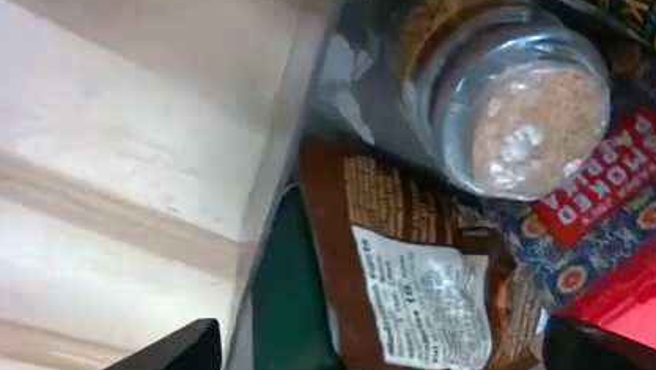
Query: Were the brown pouch near (420, 270) swapped with the red patterned packet near (633, 173), would the brown pouch near (420, 270) move toward the left side of the frame?
Result: no
Query: From the camera's view, does putting your hand on the left side of the red patterned packet near (633, 173) and pushing move the red patterned packet near (633, 173) toward the brown pouch near (420, 270)?
Result: no
Query: In top-left-origin pixel coordinates, is the y of the brown pouch near (420, 270) minus the y of the red patterned packet near (633, 173) negative or positive?
Result: positive
